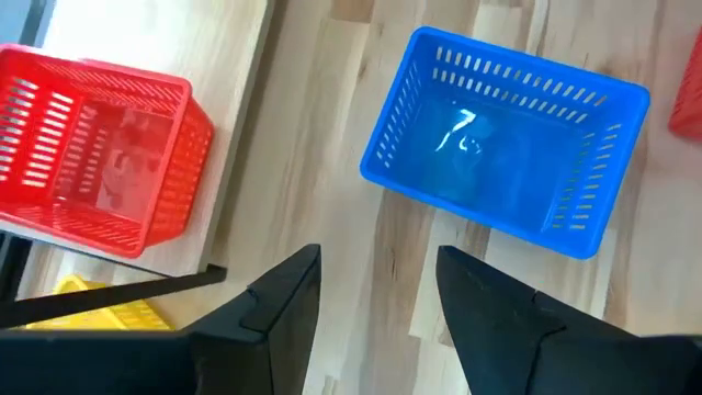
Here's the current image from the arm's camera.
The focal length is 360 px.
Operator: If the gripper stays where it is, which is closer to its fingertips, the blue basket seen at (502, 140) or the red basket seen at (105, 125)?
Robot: The blue basket.
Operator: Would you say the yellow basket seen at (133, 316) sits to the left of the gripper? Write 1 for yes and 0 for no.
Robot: 1
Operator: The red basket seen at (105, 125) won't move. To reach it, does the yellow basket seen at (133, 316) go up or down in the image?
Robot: Up.
